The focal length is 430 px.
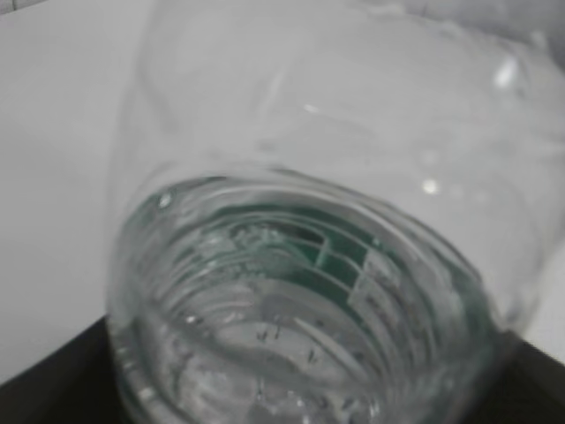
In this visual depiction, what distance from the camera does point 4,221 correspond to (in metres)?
0.196

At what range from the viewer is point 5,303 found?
163 millimetres

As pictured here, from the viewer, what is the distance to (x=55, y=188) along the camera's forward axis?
219 millimetres

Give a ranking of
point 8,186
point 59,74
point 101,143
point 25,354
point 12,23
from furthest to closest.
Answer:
point 12,23 > point 59,74 > point 101,143 > point 8,186 > point 25,354

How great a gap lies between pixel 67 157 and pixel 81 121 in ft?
0.135

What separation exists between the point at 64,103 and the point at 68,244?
134 mm

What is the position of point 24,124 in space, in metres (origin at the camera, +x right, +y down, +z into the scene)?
(-0.153, -0.043, 0.259)

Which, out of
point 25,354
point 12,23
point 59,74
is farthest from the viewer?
point 12,23

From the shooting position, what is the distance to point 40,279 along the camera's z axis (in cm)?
17.5

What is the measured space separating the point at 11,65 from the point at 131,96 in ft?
0.292

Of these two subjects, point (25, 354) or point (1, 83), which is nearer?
point (25, 354)

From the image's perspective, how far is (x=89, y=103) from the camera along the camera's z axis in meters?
0.292

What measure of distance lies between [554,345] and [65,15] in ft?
1.506

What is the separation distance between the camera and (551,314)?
214 millimetres

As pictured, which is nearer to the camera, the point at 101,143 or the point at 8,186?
the point at 8,186

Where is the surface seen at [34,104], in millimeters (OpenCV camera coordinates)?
(-158, -59, 279)

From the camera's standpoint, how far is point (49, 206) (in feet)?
0.684

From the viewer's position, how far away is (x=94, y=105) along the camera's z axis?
291 mm

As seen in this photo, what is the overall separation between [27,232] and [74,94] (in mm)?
139

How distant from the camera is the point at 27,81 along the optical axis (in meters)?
0.300

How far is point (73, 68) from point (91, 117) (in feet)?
0.255

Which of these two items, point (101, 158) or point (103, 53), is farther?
point (103, 53)

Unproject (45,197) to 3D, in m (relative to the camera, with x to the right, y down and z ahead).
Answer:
(-0.115, 0.000, 0.213)
